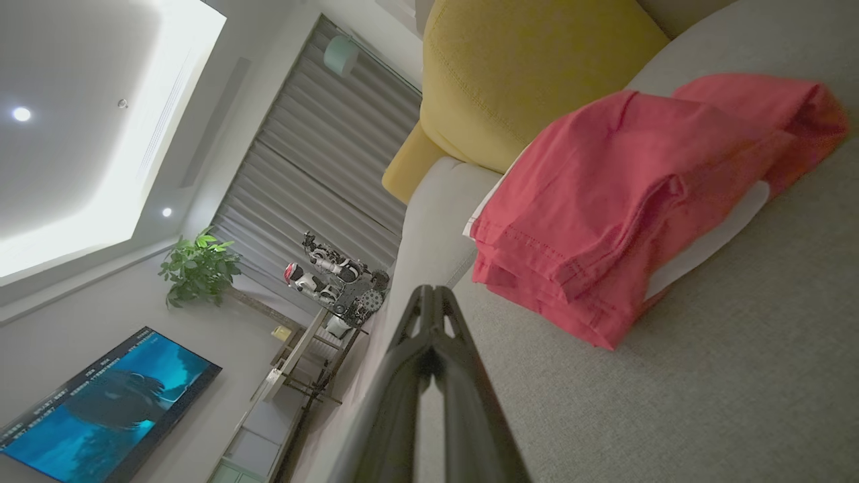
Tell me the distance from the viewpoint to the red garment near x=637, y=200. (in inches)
7.0 inches
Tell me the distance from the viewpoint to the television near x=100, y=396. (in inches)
82.9 inches
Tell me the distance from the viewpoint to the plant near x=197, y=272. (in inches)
124.9 inches
